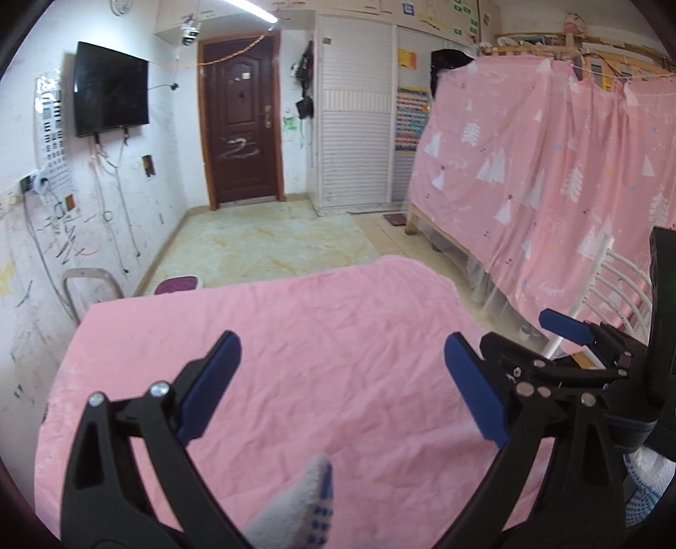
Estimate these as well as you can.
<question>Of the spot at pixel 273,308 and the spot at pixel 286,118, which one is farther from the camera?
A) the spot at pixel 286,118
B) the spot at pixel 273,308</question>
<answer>A) the spot at pixel 286,118</answer>
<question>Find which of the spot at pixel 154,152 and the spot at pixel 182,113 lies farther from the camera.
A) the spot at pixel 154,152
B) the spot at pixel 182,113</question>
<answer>B) the spot at pixel 182,113</answer>
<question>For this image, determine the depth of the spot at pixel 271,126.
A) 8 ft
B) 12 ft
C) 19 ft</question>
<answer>A) 8 ft</answer>
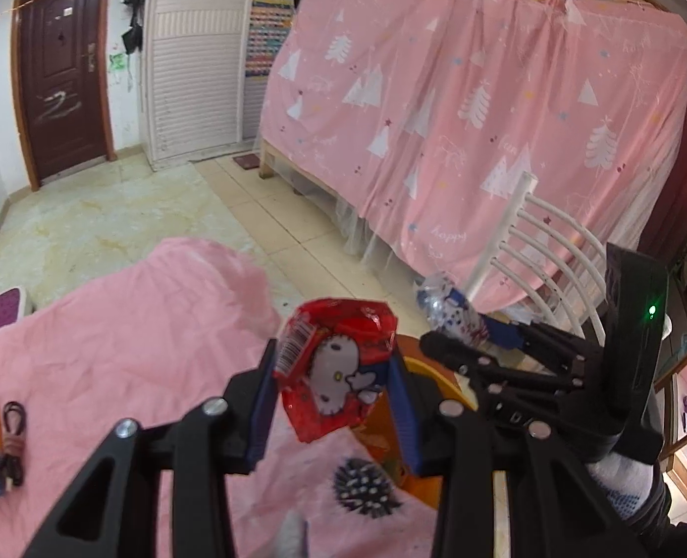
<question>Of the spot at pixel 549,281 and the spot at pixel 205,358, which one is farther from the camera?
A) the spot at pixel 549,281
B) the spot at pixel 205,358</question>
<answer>A) the spot at pixel 549,281</answer>
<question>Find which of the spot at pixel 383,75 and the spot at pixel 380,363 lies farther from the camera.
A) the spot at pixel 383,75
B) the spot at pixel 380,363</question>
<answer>A) the spot at pixel 383,75</answer>
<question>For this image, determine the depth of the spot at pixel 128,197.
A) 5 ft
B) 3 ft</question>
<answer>A) 5 ft</answer>
